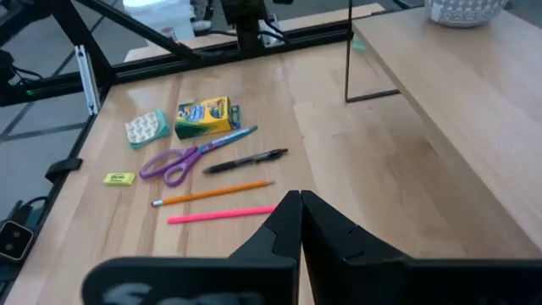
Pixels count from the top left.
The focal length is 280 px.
Taking the pink pencil at [222, 215] as the closer one, how much farther is the spot at pixel [359, 72]?
187 mm

The spot at pixel [56, 235] further away than the spot at pixel [50, 85]? Reply YES or NO.
NO

What distance is there between the spot at pixel [56, 235] and the pink pencil at [222, 215]?
250 mm

Depth reading at the spot at pixel [116, 254]?
362 mm

Find the depth of the spot at pixel [327, 228].
73 mm

